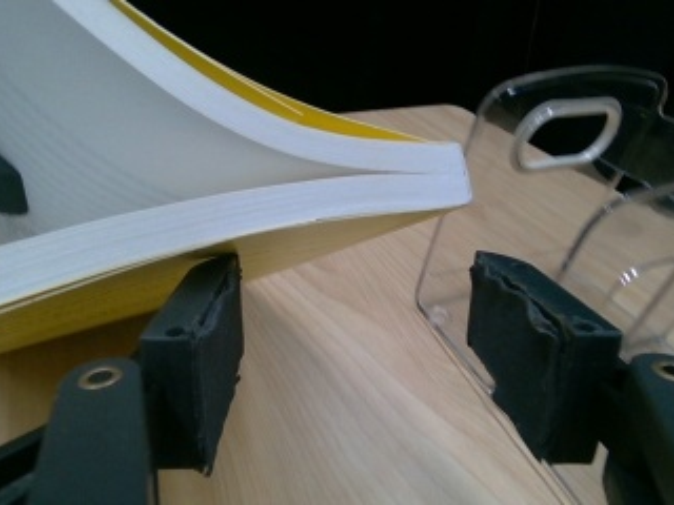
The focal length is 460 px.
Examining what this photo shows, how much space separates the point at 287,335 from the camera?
0.269 metres

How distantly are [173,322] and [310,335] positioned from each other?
206 millimetres

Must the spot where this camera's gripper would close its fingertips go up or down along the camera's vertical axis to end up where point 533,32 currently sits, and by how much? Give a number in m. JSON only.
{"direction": "up", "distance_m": 0.640}

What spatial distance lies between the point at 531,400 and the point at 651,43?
1556 mm

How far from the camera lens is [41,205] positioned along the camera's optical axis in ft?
0.460

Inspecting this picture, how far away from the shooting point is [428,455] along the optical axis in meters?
0.221

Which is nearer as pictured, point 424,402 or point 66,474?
point 66,474

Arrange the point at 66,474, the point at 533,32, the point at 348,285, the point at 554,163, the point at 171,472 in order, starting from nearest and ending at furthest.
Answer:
the point at 66,474 → the point at 171,472 → the point at 554,163 → the point at 348,285 → the point at 533,32

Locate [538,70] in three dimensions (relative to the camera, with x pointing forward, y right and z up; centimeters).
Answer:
(138.5, 59.9, 54.4)

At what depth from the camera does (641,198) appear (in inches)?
7.65

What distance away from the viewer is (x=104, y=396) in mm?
59

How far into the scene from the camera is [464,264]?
0.293 metres

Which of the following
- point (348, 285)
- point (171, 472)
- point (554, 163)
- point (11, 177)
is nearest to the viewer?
point (11, 177)

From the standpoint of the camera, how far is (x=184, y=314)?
7.2 centimetres

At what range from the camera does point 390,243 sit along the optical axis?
1.176 feet

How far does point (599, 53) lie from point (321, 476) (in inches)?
58.64

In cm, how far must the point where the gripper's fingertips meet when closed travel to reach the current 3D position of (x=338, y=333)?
16.9

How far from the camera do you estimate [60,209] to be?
0.447ft

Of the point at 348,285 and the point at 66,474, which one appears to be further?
the point at 348,285

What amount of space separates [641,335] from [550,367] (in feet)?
0.897

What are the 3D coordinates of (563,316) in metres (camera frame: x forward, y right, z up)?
(0.076, 0.037, -0.010)

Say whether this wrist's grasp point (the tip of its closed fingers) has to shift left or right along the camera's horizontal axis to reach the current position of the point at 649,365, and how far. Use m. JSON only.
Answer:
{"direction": "right", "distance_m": 0.041}

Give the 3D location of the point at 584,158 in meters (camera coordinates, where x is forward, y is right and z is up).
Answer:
(0.281, 0.149, 0.057)

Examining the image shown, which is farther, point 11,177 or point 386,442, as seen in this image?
point 386,442

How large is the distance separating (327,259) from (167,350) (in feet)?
0.879

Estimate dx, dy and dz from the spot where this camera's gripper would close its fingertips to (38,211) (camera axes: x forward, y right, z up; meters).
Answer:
(0.029, -0.100, 0.020)
